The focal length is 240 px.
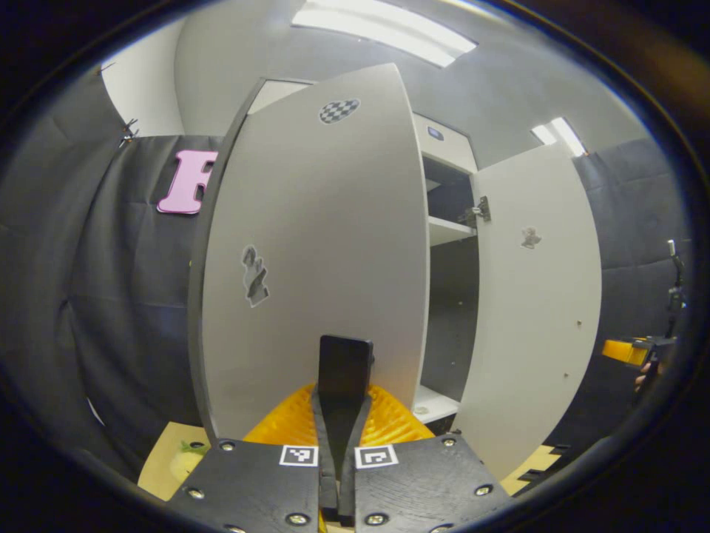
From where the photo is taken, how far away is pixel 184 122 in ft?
4.936

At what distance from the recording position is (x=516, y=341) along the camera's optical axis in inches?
13.35

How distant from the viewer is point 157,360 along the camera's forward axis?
52.1cm

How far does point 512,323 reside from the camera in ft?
1.171

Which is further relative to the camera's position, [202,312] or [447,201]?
[447,201]

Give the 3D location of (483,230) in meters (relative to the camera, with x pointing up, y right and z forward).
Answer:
(0.089, 0.280, 0.456)

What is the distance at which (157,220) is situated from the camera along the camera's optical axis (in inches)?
23.40

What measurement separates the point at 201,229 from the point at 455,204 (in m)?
0.549

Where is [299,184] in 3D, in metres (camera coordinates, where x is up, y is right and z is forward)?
(0.087, -0.050, 0.204)

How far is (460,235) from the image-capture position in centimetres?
50.1

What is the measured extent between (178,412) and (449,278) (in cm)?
104.3

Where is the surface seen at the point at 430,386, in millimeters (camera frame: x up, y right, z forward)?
(-376, 217, 562)

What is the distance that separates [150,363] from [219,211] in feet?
2.362

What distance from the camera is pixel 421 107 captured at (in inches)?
18.39

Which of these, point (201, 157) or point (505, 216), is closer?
point (505, 216)

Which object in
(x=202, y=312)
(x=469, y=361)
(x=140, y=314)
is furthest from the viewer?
(x=140, y=314)

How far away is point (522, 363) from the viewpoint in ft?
1.029

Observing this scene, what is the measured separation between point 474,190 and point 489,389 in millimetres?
493

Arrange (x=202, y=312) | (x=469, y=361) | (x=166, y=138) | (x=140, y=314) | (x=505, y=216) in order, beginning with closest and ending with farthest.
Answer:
(x=202, y=312) → (x=505, y=216) → (x=469, y=361) → (x=140, y=314) → (x=166, y=138)

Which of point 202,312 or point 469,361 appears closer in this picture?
point 202,312

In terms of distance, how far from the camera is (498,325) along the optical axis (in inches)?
15.46

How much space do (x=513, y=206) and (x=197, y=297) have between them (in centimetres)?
55.4

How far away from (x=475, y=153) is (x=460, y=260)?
0.324m
